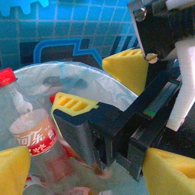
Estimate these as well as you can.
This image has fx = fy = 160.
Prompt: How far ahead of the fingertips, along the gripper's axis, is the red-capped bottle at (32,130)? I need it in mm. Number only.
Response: 111

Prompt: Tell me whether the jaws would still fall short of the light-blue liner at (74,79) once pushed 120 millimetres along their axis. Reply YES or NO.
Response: YES

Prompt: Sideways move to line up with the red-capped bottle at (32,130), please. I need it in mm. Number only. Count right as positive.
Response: -76

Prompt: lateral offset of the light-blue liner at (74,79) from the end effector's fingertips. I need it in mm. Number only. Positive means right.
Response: -21

